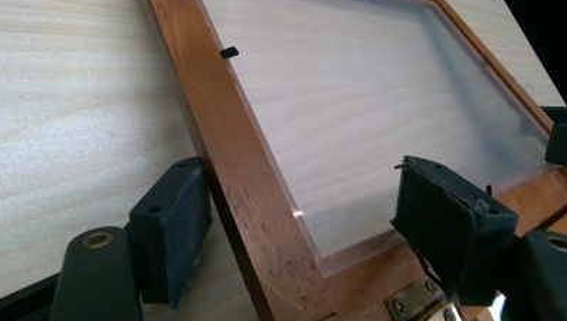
point 389,97 range from camera:
20.7 cm
hinge pixel:
419,310
